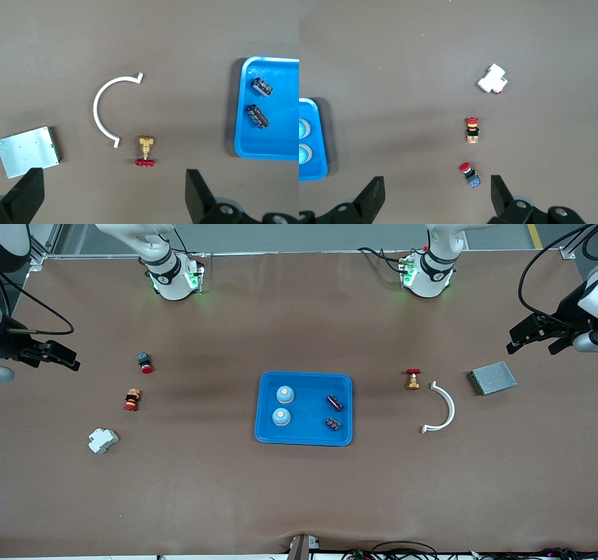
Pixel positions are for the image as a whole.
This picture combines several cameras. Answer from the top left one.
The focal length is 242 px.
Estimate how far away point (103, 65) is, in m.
0.61
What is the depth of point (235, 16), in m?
0.62
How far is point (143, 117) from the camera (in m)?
0.63
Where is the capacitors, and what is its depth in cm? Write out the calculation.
Position in the image: (257, 115)
Edges: (248, 105), (265, 128)
Size in the image = √((265 − 248)² + (128 − 105)²) = 29 px
Actual size ≈ 7.2 cm
Depth = focal length × actual size / size in the image = 242 × 7.2 / 29 = 60.1 cm
